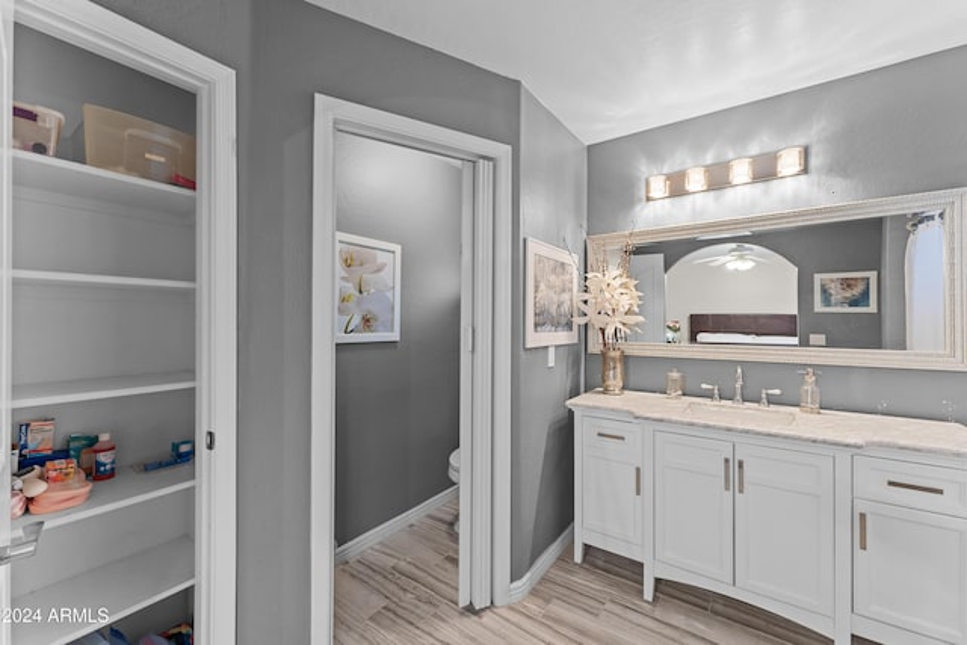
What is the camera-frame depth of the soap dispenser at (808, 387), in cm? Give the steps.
Opposite edges: (811, 367), (809, 412)
Real size across the line of sight ≈ 22.5 cm
Size in pixels = sqrt((811 - 809)^2 + (412 - 367)^2) = 45 px
Focal length ≈ 440 px
Distance = focal length * real size / size in pixels = 440 * 22.5 / 45 = 220.0 cm
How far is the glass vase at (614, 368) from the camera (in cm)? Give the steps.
Opposite edges: (612, 348), (612, 394)
Real size across the line of sight ≈ 27.7 cm
Size in pixels = 394 - 348 = 46 px
Distance = focal length * real size / size in pixels = 440 * 27.7 / 46 = 265.0 cm
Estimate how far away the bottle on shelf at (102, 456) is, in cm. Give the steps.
Opposite edges: (103, 432), (103, 480)
Real size across the line of sight ≈ 15.3 cm
Size in pixels = 480 - 432 = 48 px
Distance = focal length * real size / size in pixels = 440 * 15.3 / 48 = 140.2 cm
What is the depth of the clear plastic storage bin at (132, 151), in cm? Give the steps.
Opposite edges: (83, 133), (196, 160)
Real size across the line of sight ≈ 36.4 cm
Size in pixels = sqrt((196 - 83)^2 + (160 - 133)^2) = 116 px
Distance = focal length * real size / size in pixels = 440 * 36.4 / 116 = 138.1 cm
